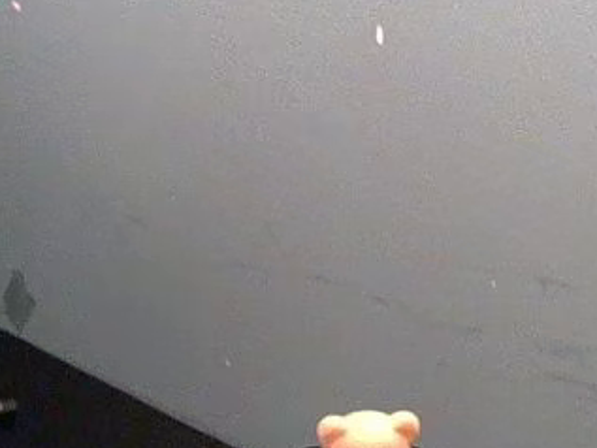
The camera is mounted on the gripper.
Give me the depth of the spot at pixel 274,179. 571 mm
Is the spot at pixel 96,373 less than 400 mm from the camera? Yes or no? No
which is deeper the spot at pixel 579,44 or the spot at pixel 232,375 The spot at pixel 232,375
